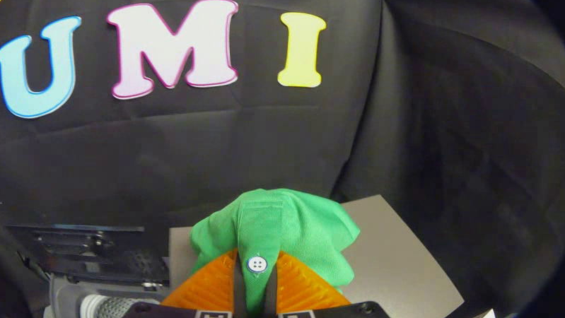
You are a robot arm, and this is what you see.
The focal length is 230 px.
Work out how far the white button near (257, 263) is from the camera's viewpoint.
Answer:
About 112 millimeters
Work out how far the spot at (227, 128) is from the camera's viewpoint.
Answer:
About 695 millimeters
Work out how far the black cloth wall near (226, 135) is from the camera's viewpoint.
Answer:
About 705 millimeters
